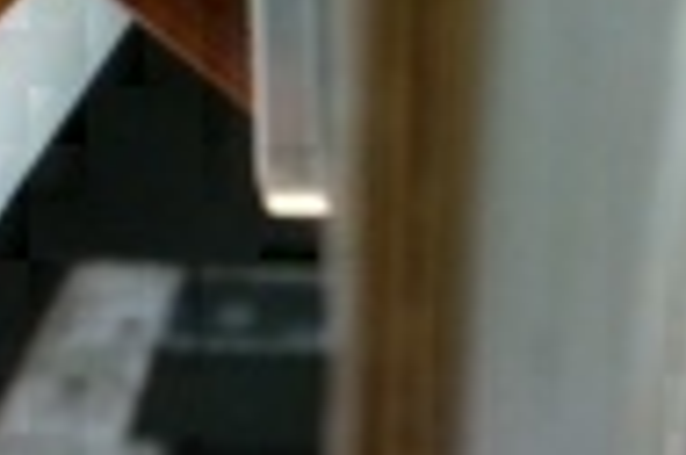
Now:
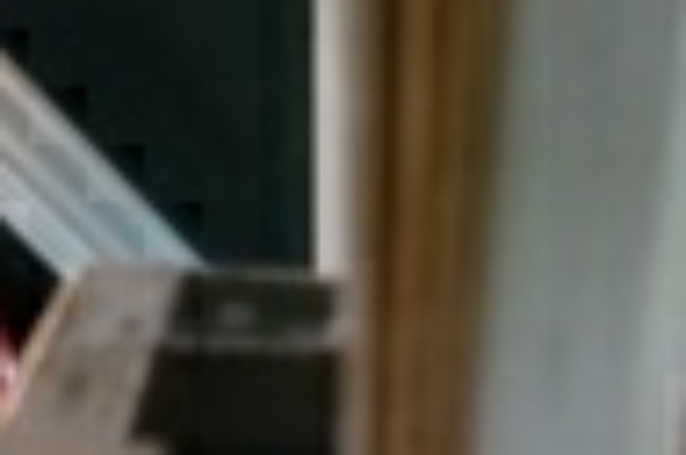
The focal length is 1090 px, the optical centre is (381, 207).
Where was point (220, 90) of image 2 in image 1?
out of view
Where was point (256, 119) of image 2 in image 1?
out of view
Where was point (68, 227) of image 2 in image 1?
out of view
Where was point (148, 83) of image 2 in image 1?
out of view
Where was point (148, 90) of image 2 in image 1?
out of view
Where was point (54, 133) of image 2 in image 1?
out of view
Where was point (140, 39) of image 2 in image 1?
out of view
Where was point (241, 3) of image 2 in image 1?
out of view
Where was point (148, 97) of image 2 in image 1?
out of view
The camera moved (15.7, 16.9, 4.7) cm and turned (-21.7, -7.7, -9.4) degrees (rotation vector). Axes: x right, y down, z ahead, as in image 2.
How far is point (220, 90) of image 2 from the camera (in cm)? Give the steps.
Match in image 1: out of view, so can't triangulate
Depth by eye ≈ 71.3 cm
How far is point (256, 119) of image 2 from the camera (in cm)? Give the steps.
Match in image 1: out of view, so can't triangulate
Depth by eye ≈ 71.4 cm
